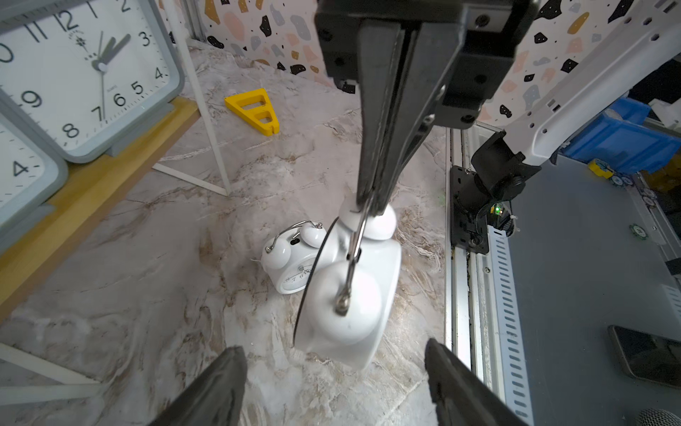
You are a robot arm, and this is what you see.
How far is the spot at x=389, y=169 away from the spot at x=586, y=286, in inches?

22.8 in.

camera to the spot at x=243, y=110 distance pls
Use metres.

0.503 m.

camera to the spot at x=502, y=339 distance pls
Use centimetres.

37.1 cm.

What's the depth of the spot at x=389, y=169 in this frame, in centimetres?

11.3 cm.

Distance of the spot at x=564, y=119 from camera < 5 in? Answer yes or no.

No.

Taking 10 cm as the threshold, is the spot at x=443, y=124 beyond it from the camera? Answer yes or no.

Yes.

